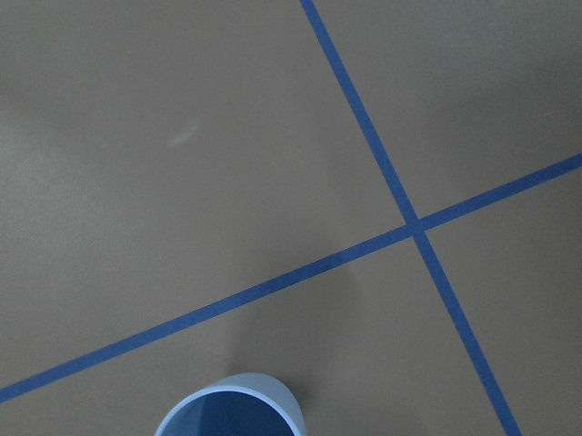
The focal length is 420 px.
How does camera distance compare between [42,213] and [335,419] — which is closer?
[335,419]

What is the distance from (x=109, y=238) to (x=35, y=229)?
0.212ft

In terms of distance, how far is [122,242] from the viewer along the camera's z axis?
0.338m

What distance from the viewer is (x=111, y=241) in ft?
1.113

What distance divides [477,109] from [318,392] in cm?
25.2

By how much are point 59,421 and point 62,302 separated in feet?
0.293

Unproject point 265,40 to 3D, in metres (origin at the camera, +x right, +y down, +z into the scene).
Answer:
(-0.022, -0.154, 0.361)

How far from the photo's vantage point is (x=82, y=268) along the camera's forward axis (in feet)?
1.105

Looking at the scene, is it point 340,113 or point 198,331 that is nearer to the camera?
point 198,331

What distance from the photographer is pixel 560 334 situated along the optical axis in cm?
30.3

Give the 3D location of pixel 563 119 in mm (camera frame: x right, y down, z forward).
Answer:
(213, -79, 331)

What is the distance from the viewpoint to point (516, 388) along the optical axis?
0.299 meters

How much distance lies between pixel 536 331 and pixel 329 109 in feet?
0.750

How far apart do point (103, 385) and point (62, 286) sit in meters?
0.084

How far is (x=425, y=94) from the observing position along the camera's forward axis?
0.343m

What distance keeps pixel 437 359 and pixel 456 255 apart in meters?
0.077

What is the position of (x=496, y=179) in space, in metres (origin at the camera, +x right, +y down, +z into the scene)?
(0.158, -0.032, 0.326)

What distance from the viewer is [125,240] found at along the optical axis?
338 millimetres

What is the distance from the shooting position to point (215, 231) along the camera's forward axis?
334 millimetres

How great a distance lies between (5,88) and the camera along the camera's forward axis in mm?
372
